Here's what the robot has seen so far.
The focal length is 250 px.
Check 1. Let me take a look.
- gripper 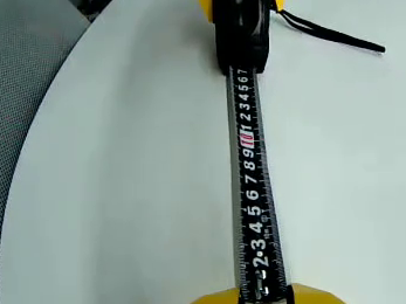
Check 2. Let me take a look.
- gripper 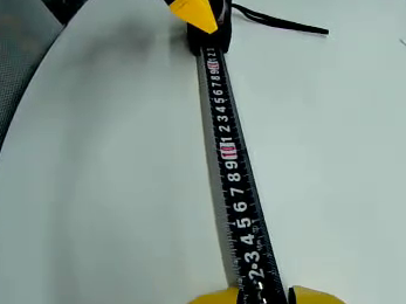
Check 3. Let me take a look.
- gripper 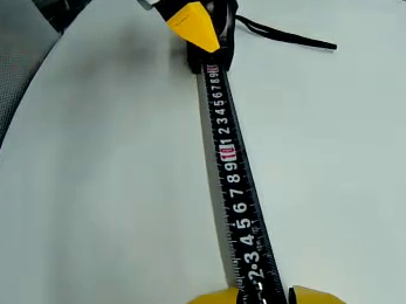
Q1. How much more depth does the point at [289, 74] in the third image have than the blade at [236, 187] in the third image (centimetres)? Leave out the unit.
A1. 8.2

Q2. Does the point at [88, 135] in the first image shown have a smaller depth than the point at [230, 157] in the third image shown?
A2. nope

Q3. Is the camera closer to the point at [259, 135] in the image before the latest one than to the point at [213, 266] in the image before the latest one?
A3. nope

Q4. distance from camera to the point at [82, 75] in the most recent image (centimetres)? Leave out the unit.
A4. 25.7

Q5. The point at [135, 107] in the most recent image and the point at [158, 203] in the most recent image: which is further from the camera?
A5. point at [135, 107] in the most recent image

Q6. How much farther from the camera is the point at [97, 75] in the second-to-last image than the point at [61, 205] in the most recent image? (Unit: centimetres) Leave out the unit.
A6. 8.3

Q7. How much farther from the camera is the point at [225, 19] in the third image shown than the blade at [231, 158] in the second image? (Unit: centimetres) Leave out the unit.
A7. 4.1

